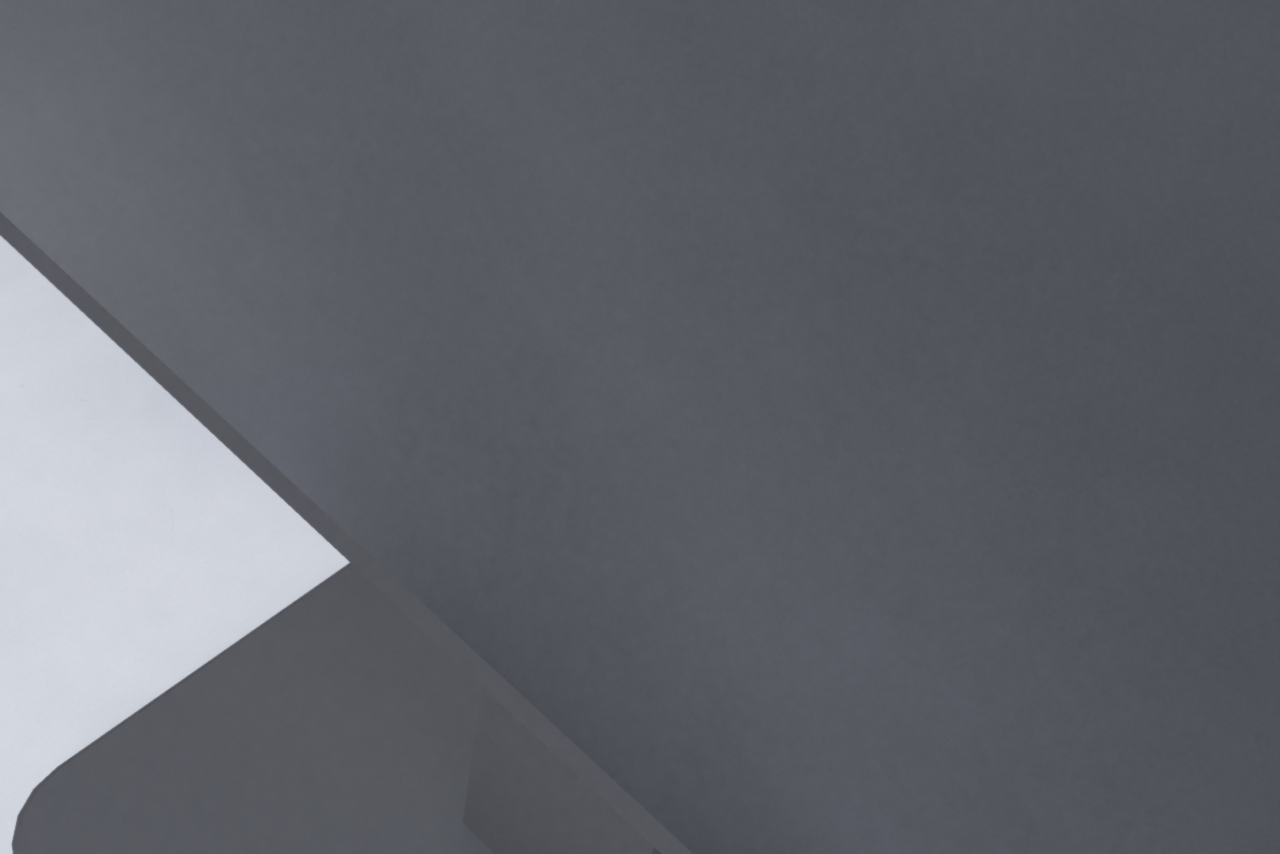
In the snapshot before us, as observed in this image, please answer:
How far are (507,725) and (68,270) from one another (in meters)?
0.15

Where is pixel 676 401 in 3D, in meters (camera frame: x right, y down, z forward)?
(0.006, -0.004, 0.282)

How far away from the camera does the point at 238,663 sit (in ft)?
1.59

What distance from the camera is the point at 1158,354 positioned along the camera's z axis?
0.687 feet

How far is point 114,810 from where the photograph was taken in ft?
1.48

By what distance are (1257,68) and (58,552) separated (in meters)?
0.41

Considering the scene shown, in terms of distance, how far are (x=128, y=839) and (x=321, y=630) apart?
0.08 m

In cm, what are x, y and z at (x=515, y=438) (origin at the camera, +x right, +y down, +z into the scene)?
(-2.3, 0.2, 32.4)

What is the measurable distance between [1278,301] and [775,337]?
0.264 ft

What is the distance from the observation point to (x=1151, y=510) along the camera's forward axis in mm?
223

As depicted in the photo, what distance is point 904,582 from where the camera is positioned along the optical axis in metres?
0.27

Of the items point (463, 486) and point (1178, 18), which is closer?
point (1178, 18)

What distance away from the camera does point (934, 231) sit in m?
0.22

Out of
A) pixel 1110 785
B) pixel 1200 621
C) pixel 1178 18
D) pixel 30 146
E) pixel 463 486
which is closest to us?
pixel 1178 18

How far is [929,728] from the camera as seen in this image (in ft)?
0.92

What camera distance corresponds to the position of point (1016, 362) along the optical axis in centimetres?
22.6

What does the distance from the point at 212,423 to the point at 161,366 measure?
19mm

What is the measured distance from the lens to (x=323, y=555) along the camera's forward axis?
52.3 centimetres

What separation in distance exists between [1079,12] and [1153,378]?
45mm

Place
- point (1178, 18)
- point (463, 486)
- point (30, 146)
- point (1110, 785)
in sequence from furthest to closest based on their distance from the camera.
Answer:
point (30, 146) > point (463, 486) > point (1110, 785) > point (1178, 18)

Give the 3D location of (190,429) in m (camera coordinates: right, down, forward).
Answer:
(-0.137, 0.001, 0.546)

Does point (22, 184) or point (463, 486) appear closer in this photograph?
point (463, 486)
